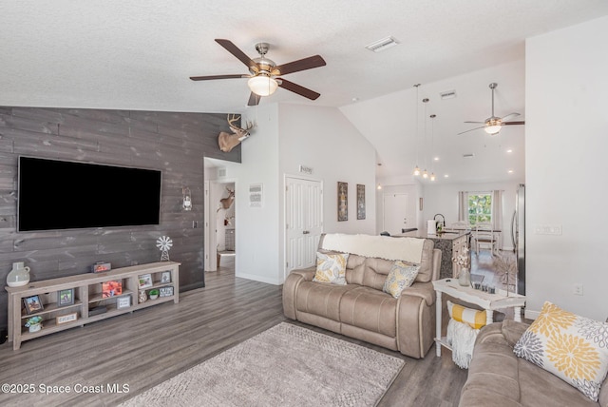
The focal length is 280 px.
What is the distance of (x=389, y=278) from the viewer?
10.3 feet

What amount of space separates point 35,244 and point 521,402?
473 cm

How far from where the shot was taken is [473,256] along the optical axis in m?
8.55

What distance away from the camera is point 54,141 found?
11.5 ft

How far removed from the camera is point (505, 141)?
7070 millimetres

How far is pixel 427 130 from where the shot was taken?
23.2 ft

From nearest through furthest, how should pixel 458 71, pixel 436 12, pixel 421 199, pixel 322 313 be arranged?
1. pixel 436 12
2. pixel 322 313
3. pixel 458 71
4. pixel 421 199

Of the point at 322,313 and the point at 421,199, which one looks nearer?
the point at 322,313

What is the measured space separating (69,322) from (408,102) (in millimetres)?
6714

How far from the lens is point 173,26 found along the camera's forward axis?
243 cm

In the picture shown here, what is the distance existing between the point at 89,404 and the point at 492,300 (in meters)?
3.19

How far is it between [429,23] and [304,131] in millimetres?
3348

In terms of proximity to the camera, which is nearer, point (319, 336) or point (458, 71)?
point (319, 336)

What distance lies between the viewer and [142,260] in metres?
4.35

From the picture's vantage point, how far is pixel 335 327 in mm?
3143

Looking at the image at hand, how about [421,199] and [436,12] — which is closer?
[436,12]

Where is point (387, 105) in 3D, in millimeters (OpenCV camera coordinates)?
(1885, -2230, 6430)

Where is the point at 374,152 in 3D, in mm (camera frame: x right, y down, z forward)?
(2153, -1546, 8625)

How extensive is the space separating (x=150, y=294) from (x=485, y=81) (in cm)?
645

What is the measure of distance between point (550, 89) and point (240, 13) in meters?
3.68

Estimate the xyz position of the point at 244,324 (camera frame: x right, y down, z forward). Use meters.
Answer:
(-0.73, 1.49, 3.50)

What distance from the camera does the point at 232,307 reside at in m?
4.10

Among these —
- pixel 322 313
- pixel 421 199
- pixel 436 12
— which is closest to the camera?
pixel 436 12
